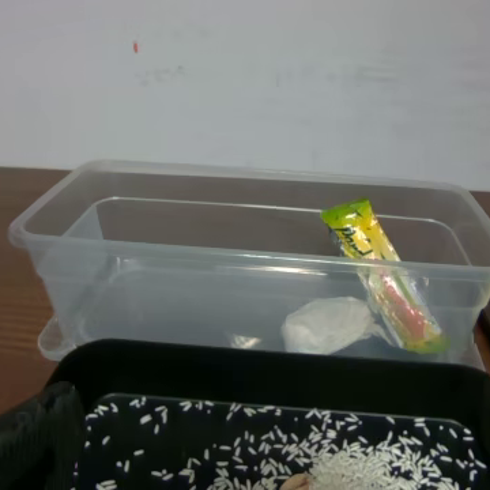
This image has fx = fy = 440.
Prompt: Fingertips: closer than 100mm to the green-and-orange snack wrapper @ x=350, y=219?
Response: no

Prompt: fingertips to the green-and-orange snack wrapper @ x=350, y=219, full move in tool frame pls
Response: 55mm to the right, then 61mm down, then 247mm forward

